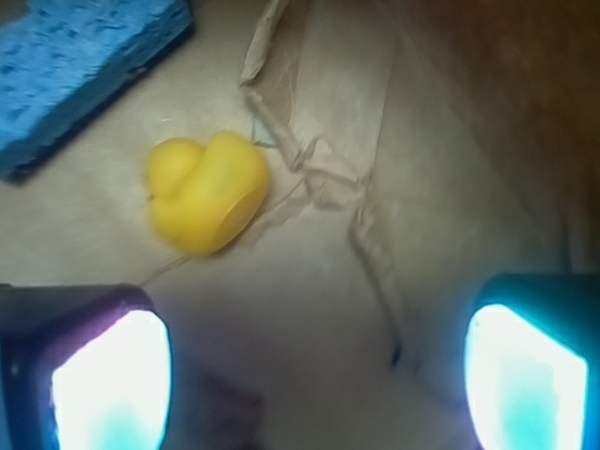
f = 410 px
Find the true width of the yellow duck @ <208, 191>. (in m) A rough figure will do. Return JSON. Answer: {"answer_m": 0.03}
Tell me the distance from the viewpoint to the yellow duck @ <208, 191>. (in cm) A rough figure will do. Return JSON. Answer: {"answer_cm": 9}
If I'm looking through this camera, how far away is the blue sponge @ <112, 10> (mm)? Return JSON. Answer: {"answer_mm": 98}
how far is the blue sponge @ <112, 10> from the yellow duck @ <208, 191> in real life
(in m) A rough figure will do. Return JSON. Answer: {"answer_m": 0.05}
